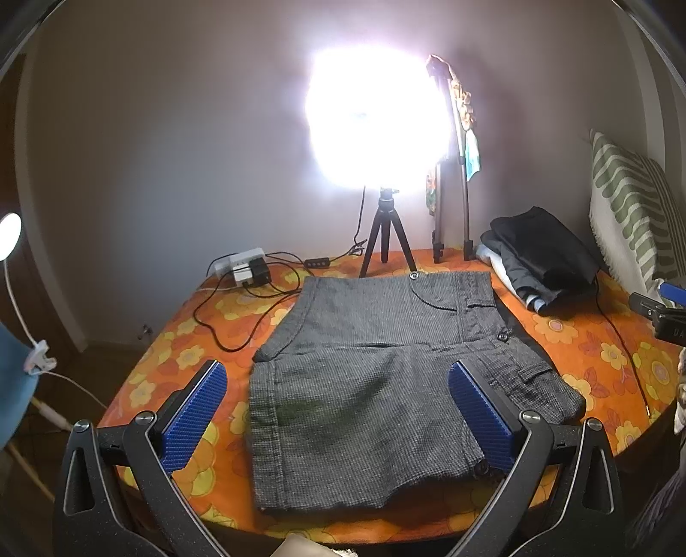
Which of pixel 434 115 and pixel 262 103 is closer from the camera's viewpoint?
pixel 434 115

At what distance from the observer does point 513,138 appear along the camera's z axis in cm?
51.4

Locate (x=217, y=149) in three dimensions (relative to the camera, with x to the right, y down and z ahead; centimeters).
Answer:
(-32.5, -36.2, 59.1)

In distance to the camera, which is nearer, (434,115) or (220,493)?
(220,493)

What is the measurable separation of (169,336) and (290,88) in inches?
25.58

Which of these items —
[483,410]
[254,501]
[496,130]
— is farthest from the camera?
[496,130]

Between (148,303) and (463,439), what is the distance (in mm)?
1114

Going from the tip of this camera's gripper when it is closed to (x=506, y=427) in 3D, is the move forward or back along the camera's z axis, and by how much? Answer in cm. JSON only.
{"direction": "back", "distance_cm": 7.1}

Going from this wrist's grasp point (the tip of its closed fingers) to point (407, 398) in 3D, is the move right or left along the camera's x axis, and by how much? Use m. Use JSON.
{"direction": "right", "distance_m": 0.078}

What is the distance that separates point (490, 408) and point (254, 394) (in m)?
0.264

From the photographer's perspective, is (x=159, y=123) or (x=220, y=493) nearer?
(x=220, y=493)

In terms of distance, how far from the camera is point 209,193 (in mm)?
650

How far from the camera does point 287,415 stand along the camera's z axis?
0.263 metres

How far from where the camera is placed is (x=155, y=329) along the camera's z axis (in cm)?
93.7

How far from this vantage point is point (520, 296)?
0.413 metres

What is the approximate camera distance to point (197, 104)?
1.732 feet

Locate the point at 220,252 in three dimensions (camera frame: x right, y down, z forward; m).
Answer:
(-0.353, -0.097, 0.733)

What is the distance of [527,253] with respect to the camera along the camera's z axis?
0.440 metres

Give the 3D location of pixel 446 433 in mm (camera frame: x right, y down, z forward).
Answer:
(110, 151, 222)

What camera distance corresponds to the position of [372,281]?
53.4 cm

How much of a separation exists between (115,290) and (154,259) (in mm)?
362

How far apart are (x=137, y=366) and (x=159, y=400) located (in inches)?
5.92

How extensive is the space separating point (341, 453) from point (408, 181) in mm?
597

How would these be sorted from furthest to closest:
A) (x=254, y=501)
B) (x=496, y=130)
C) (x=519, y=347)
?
1. (x=496, y=130)
2. (x=519, y=347)
3. (x=254, y=501)

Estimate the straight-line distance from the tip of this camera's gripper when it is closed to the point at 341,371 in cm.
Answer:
19.7

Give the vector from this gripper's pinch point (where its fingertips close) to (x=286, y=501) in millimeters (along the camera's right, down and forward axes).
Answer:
(-48, 168, 51)

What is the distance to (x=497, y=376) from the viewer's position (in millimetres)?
265
